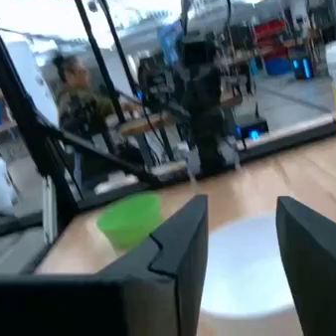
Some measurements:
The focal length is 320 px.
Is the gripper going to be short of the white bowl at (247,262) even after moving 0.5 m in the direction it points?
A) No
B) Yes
A

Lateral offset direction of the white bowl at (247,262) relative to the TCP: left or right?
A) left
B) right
B

